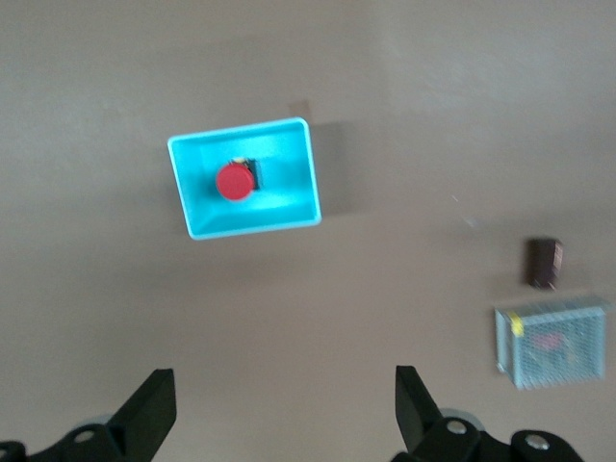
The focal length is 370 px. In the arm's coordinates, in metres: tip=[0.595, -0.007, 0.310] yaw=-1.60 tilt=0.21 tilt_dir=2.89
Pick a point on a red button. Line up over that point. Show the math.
Red button: pixel (234, 178)
Going straight down, the gripper lands at: (313, 213)
Gap right in the picture ≈ -0.077 m
Gap up in the picture ≈ 0.056 m
Picture right, in the arm's axes = (cos(yaw), sin(yaw)) = (cos(-1.60), sin(-1.60)) = (-0.029, -1.000)
Picture up, in the arm's axes = (-sin(yaw), cos(yaw)) = (1.000, -0.029)
Move = gap right × picture right + gap up × picture up = -0.077 × (-0.029, -1.000) + 0.056 × (1.000, -0.029) = (0.058, 0.075) m
Target = tip + move = (0.595, -0.007) + (0.058, 0.075) = (0.653, 0.068) m
Distance to move = √(0.058² + 0.075²) = 0.095 m
Lined up before moving (within 0.02 m)? 0.095 ≥ 0.02, so no
